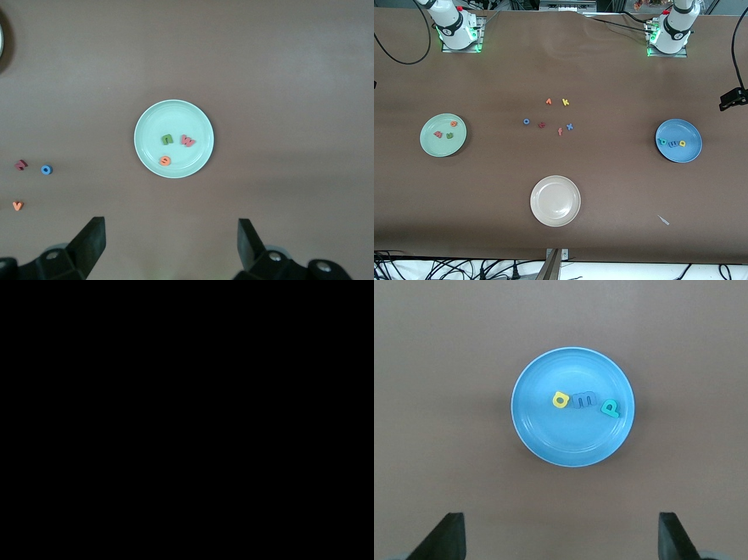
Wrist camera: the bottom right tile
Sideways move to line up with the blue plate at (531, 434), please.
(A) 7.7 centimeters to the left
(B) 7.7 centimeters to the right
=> A
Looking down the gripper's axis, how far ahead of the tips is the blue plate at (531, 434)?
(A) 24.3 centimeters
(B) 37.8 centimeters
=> B
